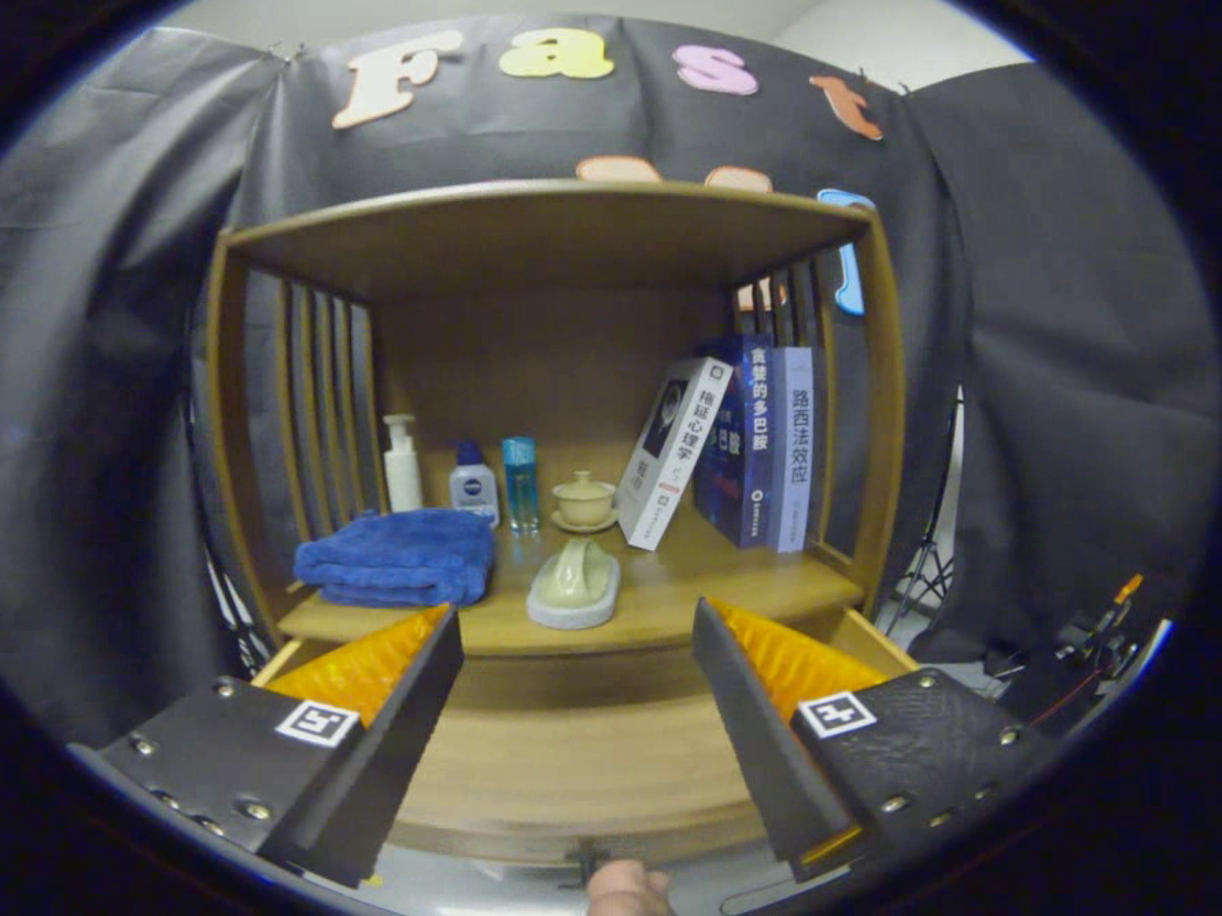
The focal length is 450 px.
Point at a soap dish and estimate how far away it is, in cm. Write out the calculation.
Pixel: (573, 584)
Endpoints: (535, 576), (617, 594)
Span in the image = √((617 − 535)² + (594 − 576)²) = 84 px
Actual span ≈ 7.1 cm
Distance = focal length × actual span ÷ span in the image = 450 × 7.1 ÷ 84 = 38.0 cm
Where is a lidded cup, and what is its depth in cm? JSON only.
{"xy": [584, 499], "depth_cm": 54.2}
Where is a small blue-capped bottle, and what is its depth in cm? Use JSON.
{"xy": [473, 484], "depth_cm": 57.4}
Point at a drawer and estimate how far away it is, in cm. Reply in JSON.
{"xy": [583, 765], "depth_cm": 28.2}
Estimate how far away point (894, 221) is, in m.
0.658
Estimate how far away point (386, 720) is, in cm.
7.3
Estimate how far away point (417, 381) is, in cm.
62.8
